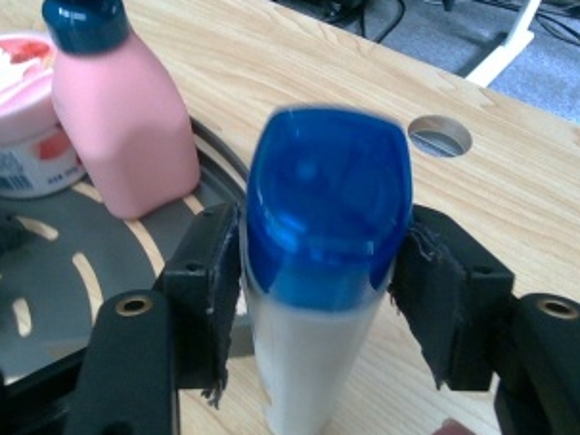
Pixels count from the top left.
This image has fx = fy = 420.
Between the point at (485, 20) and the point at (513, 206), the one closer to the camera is the point at (513, 206).
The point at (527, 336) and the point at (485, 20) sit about 1.931m from each other.
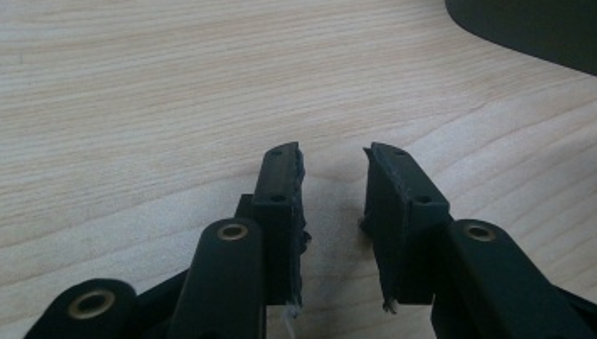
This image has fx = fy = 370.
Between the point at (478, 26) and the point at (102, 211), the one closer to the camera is the point at (102, 211).
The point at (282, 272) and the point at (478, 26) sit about 0.129m from each other.
